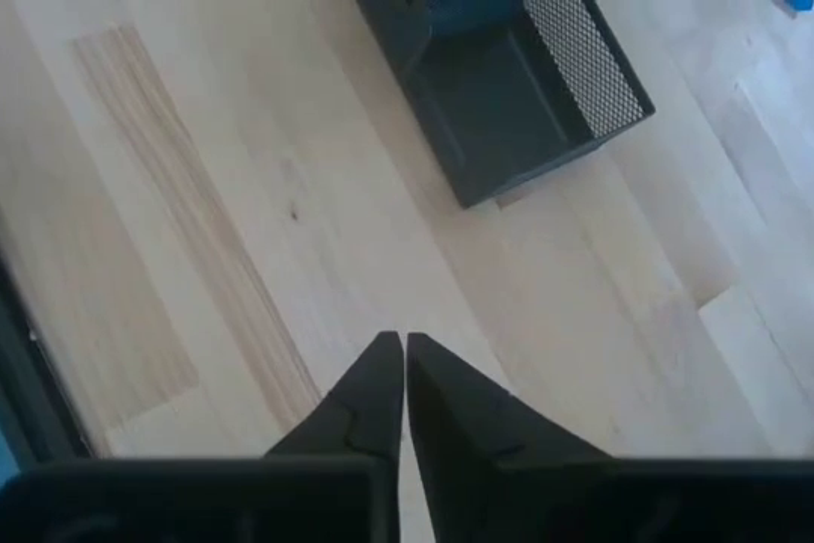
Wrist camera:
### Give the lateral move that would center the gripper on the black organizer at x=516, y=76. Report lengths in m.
right: 0.082

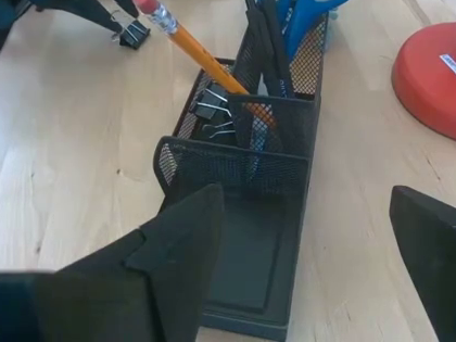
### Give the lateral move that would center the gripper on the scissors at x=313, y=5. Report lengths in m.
right: 0.013

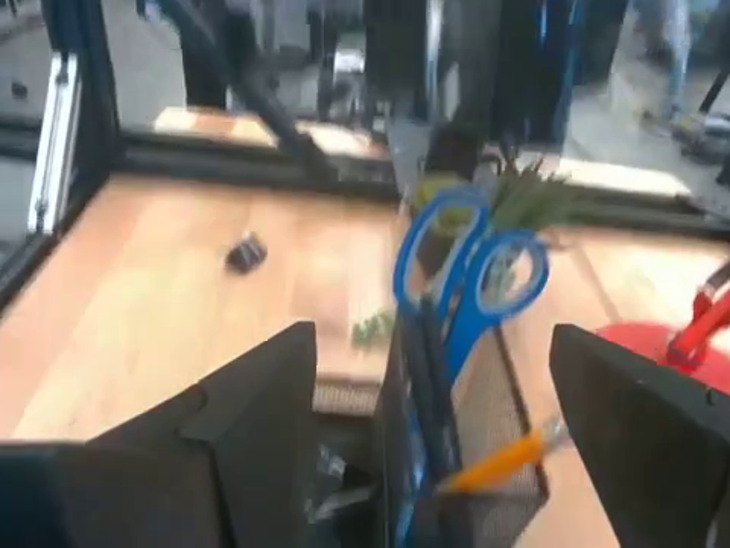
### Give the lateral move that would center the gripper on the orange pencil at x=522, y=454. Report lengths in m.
right: 0.031

